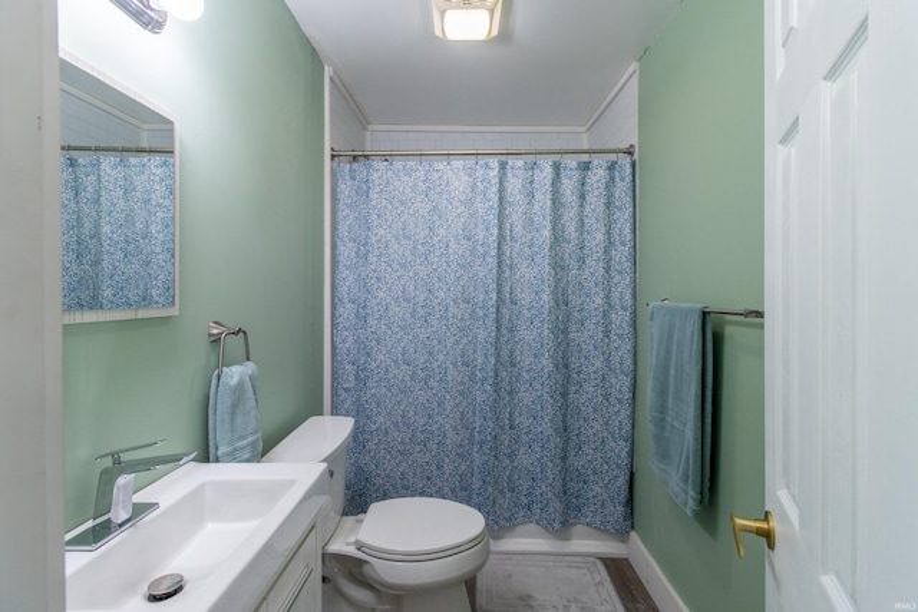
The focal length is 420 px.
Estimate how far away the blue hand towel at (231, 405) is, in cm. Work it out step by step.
Endpoints: (235, 364), (235, 462)
True size ≈ 26.4 cm
Size in the image = 462 − 364 = 98 px
Distance = focal length × true size / size in the image = 420 × 26.4 / 98 = 113.1 cm
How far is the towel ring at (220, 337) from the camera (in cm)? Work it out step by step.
Endpoints: (220, 322), (220, 374)
True size ≈ 14.5 cm
Size in the image = 374 − 322 = 52 px
Distance = focal length × true size / size in the image = 420 × 14.5 / 52 = 117.1 cm
